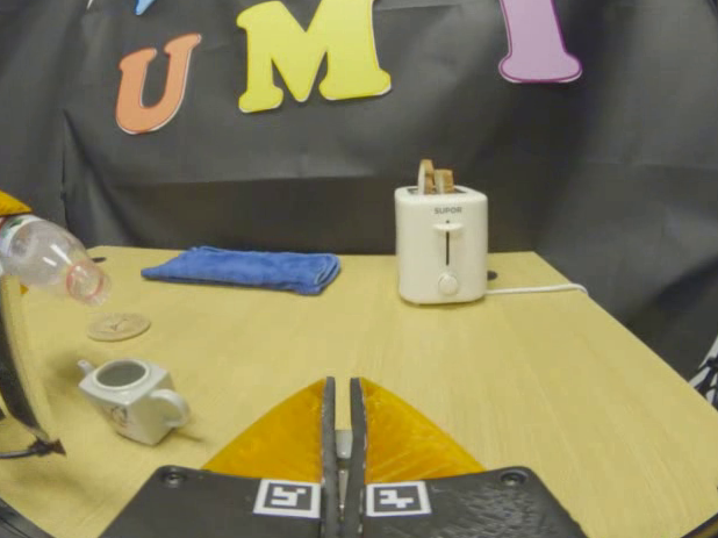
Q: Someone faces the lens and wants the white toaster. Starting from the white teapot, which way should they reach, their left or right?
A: Left
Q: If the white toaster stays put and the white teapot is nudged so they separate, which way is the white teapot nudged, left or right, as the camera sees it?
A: Left
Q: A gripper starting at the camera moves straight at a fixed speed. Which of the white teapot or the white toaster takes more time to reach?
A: The white toaster
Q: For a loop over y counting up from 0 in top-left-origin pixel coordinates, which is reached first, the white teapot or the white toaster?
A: The white toaster
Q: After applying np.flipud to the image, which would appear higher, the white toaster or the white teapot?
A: The white teapot
